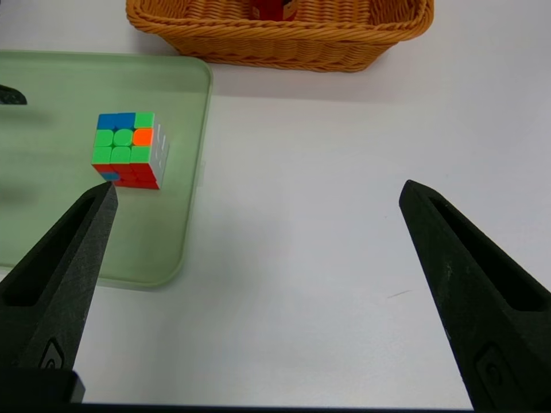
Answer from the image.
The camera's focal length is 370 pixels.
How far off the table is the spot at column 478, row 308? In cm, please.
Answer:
Its height is 26.7 cm.
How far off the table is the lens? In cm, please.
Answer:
It's 35.1 cm up.
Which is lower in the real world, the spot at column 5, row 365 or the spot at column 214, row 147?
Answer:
The spot at column 214, row 147 is lower.
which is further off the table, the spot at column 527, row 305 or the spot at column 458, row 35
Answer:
It's the spot at column 527, row 305.
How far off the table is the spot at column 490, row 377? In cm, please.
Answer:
Its height is 26.6 cm.
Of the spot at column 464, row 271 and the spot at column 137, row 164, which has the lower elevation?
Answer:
It's the spot at column 137, row 164.
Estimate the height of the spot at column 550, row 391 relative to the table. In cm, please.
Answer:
It's 27.9 cm up.
